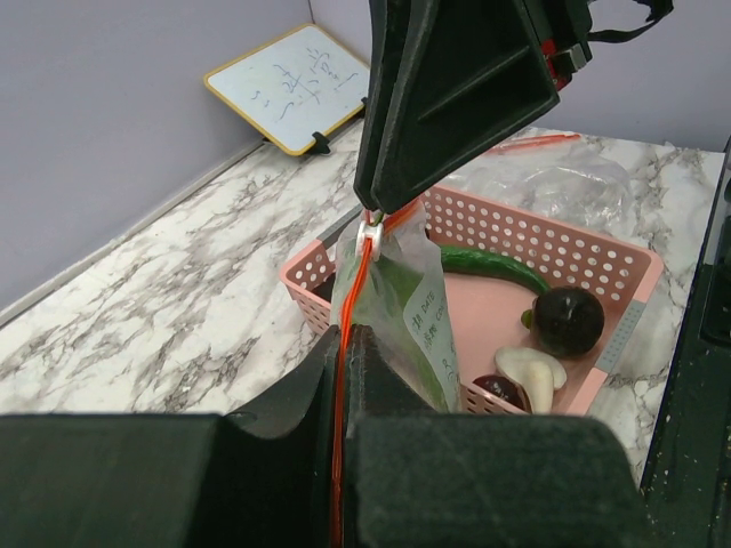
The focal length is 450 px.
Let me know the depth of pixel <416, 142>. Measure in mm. 168
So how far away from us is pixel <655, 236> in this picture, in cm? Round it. 52
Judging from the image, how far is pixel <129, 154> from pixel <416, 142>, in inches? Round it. 26
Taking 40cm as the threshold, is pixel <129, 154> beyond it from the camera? yes
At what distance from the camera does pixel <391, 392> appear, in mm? 88
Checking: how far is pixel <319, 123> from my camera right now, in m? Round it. 0.78
